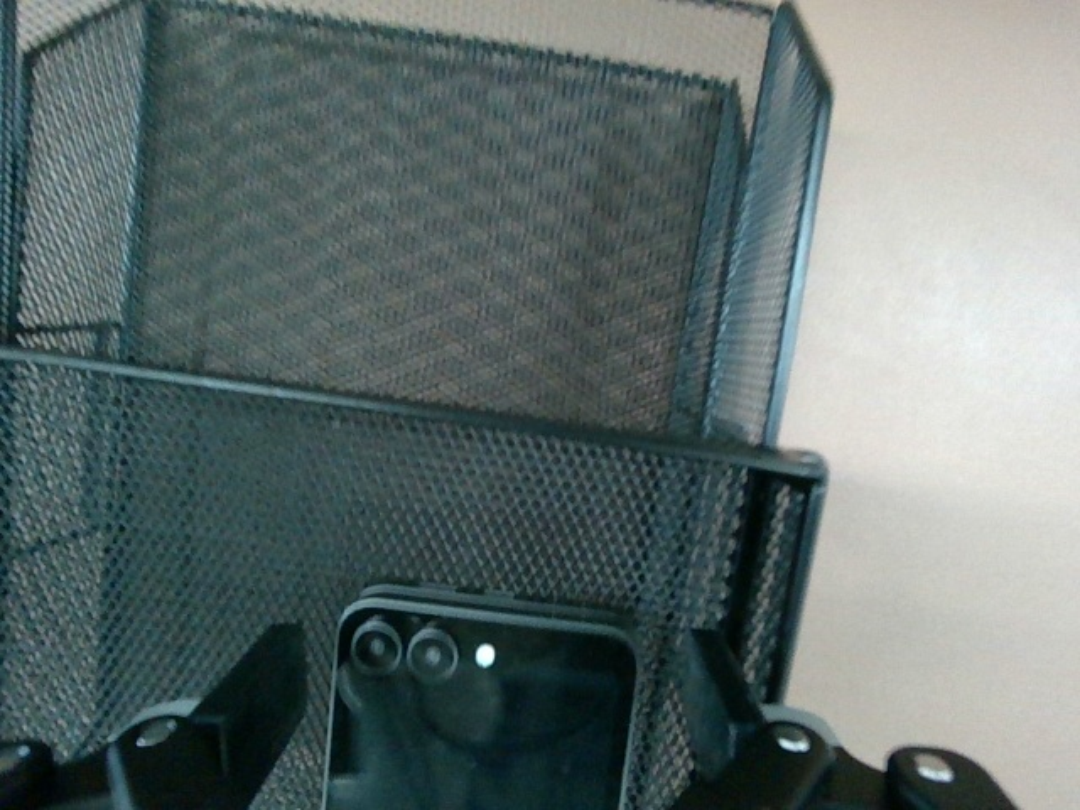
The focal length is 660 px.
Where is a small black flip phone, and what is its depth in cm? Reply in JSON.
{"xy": [486, 733], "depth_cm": 15.2}
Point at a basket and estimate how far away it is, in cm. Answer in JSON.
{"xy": [422, 255], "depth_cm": 27.6}
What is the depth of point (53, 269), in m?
0.24
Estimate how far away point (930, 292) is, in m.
0.28
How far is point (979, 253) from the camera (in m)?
0.28
